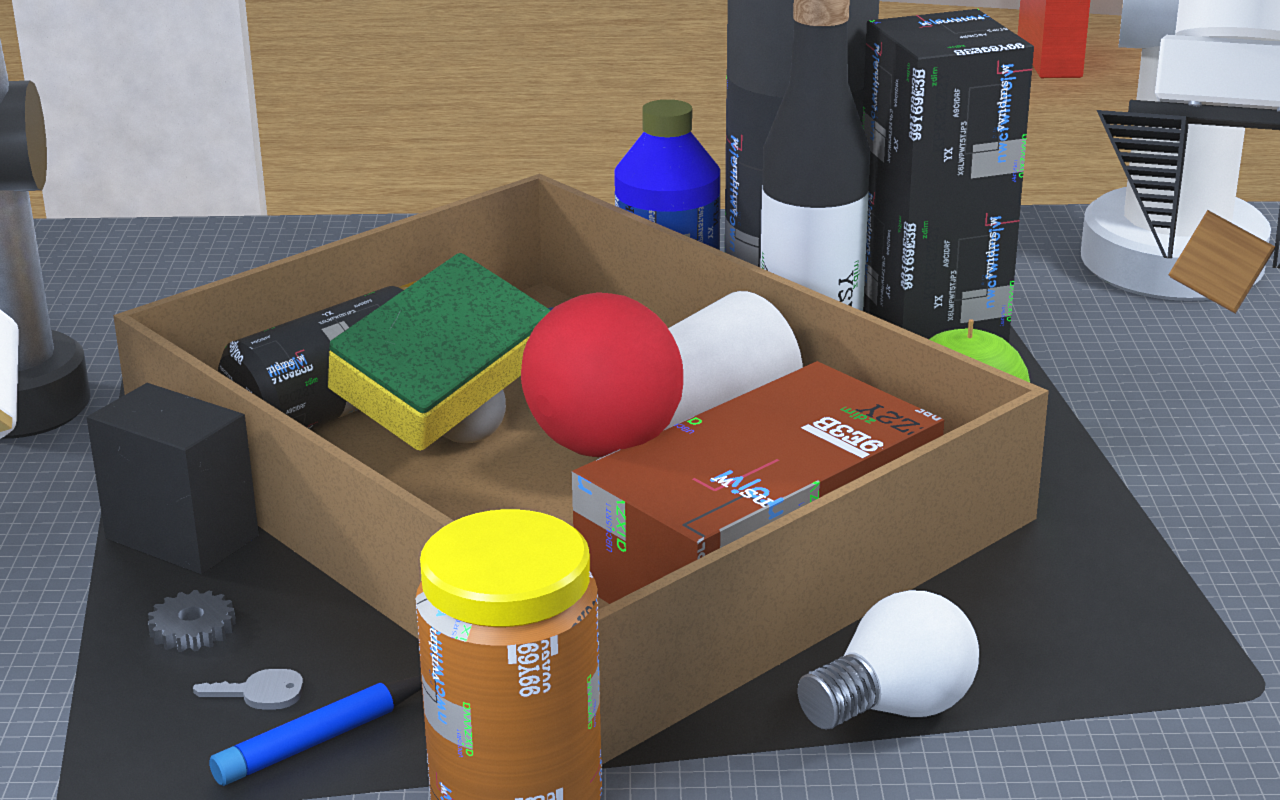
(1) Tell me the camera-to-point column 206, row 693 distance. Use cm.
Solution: approx. 92.3 cm
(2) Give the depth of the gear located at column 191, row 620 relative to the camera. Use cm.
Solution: approx. 96.5 cm
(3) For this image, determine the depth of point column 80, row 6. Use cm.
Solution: approx. 219.9 cm
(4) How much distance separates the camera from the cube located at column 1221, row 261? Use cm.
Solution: approx. 81.1 cm
